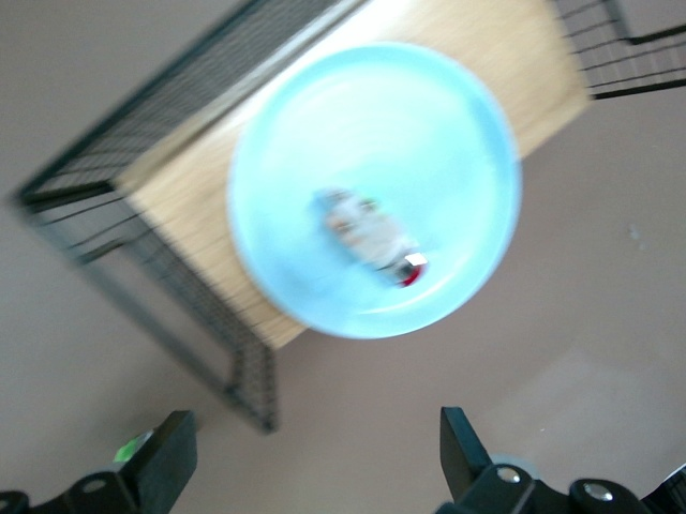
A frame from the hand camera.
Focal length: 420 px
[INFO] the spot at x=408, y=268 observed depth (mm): 262
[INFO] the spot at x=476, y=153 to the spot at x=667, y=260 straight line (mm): 429
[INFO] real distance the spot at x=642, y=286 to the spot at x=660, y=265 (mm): 36
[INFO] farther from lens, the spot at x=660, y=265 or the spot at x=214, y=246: spot at x=660, y=265
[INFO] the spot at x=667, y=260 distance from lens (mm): 542
